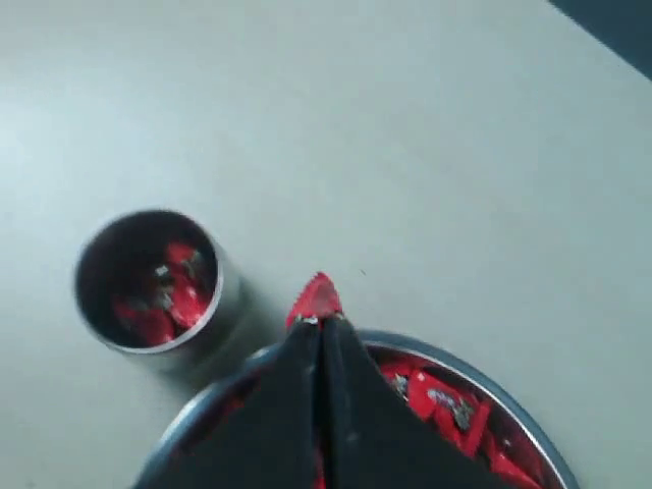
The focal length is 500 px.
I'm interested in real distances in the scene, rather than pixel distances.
As the crow flies, the point at [638, 330] to the point at [498, 22] is 23.6 centimeters.
As the crow flies, the point at [387, 316] to the point at [405, 342] is 4.0 centimeters.
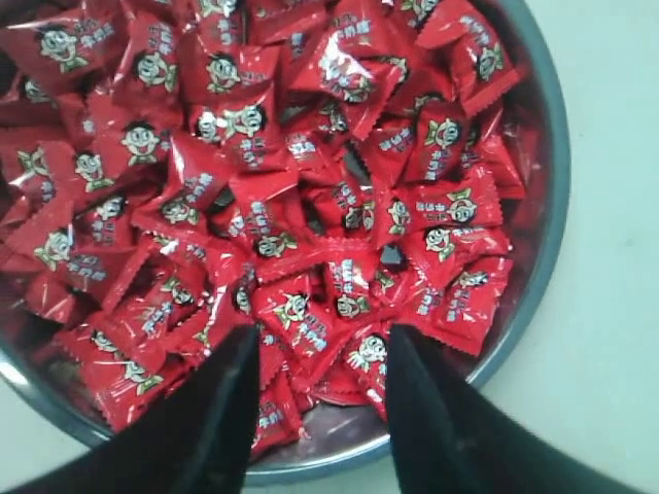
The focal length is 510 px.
As the crow flies, the point at [510, 174] to the point at [29, 110] is 18.8 centimeters.
As the crow flies, the point at [314, 285] to the point at [113, 233] is 8.2 centimeters.
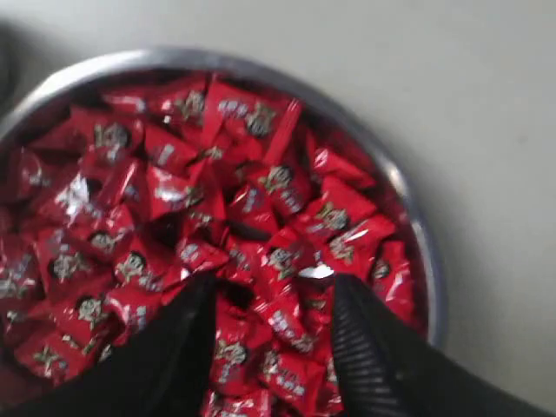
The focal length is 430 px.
As the crow flies, the point at [451, 373] to the point at [148, 208] is 16.0 centimeters.
As the crow flies, the point at [476, 95] to the point at [98, 39] is 19.0 centimeters.
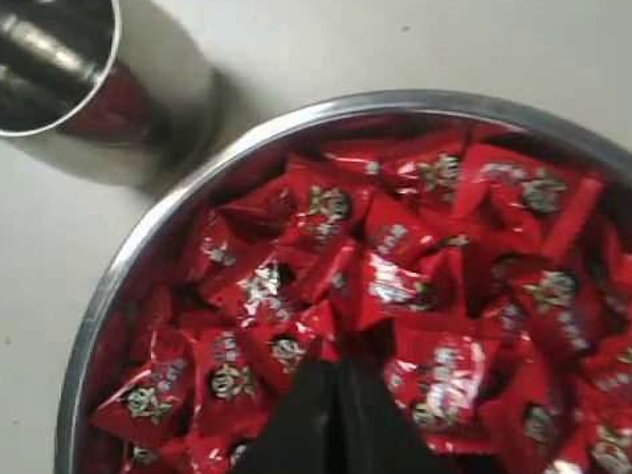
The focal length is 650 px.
As the crow flies, the point at [0, 163] to the point at [620, 39] is 26.6 centimeters.
As the crow flies, the point at [464, 464] to the point at [566, 224] is 8.3 centimeters.
